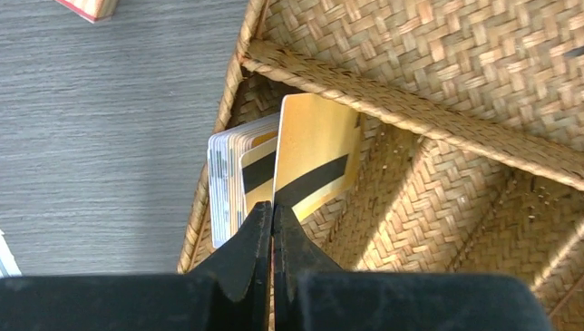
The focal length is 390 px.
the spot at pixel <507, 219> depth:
9.0 inches
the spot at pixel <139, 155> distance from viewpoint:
9.3 inches
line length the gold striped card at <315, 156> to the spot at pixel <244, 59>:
2.0 inches
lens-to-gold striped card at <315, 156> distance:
6.7 inches
